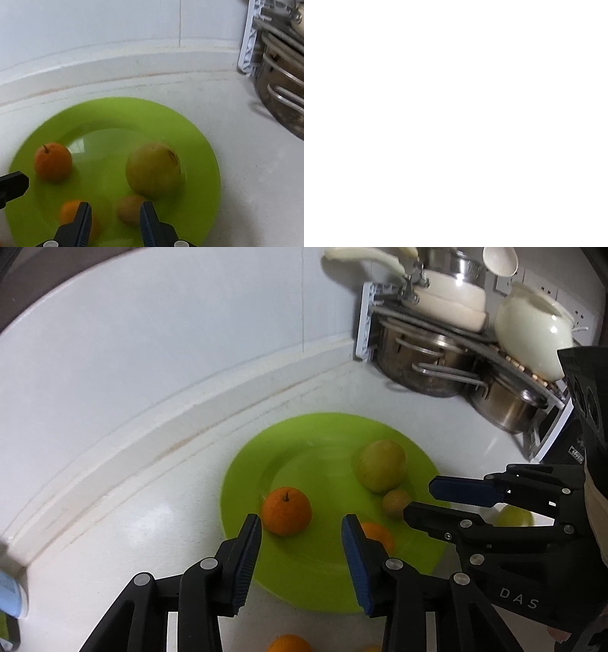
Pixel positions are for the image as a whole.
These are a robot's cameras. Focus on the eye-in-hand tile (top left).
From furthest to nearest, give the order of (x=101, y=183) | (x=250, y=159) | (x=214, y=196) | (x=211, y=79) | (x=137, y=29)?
(x=211, y=79) > (x=137, y=29) > (x=250, y=159) > (x=101, y=183) > (x=214, y=196)

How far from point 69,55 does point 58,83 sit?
51 mm

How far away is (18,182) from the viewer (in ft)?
0.34

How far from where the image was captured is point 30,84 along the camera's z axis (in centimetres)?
28.7

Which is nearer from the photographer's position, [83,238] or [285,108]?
[83,238]

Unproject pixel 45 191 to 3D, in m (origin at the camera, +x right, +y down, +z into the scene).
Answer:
(-0.107, 0.067, 0.173)

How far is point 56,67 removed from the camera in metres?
0.29

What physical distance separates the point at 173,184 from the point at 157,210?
0.099 ft

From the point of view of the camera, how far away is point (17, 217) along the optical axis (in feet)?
0.46

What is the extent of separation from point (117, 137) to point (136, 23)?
7.35 inches

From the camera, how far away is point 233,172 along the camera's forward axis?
207 millimetres

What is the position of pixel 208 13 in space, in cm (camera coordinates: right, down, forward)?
(10.5, -19.1, 30.1)

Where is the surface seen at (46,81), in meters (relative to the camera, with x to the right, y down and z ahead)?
(-0.171, -0.075, 0.295)

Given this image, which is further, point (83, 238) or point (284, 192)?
point (284, 192)

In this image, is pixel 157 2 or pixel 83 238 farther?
pixel 157 2

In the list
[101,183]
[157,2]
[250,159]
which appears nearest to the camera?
[101,183]

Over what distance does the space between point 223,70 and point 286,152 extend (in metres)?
0.20

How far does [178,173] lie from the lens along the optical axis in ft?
0.53

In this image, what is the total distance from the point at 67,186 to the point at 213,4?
0.35 meters

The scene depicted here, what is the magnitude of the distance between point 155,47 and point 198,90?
100 millimetres

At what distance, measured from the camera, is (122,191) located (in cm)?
18.1

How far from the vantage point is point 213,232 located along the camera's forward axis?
0.520ft

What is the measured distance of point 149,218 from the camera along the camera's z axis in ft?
0.31
